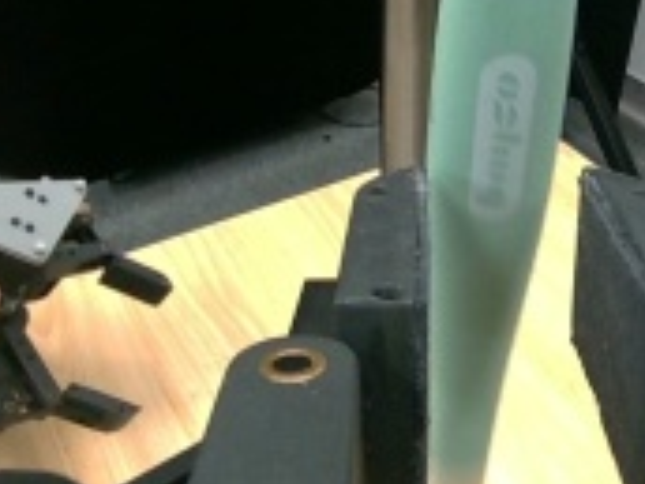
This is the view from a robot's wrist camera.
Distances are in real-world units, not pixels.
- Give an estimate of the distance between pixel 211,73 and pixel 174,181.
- Around 0.3m.
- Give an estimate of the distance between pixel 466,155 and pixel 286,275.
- Around 0.5m.
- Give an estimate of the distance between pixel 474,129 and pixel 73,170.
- Around 1.7m.
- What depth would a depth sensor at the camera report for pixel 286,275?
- Around 0.6m.
